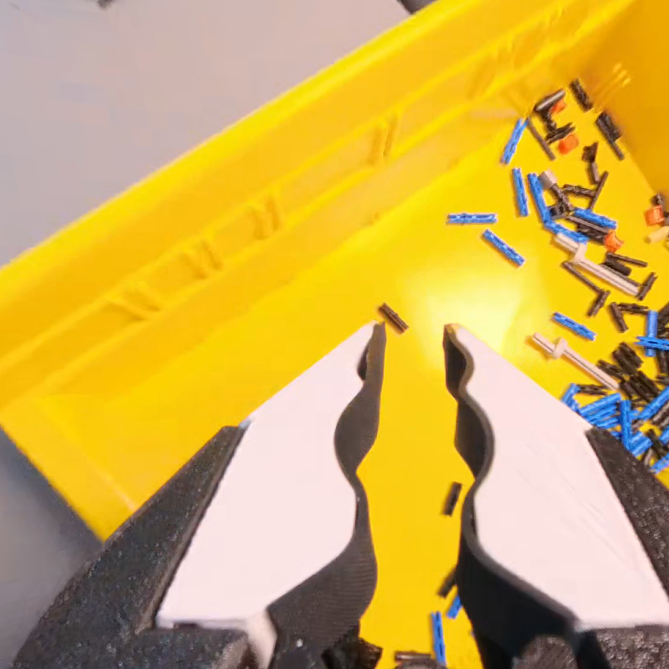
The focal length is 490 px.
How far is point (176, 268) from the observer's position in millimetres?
157

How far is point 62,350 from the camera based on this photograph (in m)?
0.16

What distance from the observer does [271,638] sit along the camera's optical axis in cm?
6.1

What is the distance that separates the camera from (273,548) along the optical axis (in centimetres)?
7.2

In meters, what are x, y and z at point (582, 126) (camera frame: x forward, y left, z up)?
(0.240, -0.127, 0.103)

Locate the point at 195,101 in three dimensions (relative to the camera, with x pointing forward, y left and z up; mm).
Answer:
(239, 55, 98)

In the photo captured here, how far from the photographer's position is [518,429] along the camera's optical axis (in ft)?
0.29

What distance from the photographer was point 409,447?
21.6cm

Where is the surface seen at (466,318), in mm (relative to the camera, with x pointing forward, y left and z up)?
(224, -64, 6)

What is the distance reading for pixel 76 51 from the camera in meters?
0.24

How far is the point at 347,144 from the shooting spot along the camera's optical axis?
0.514ft

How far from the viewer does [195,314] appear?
0.19 meters
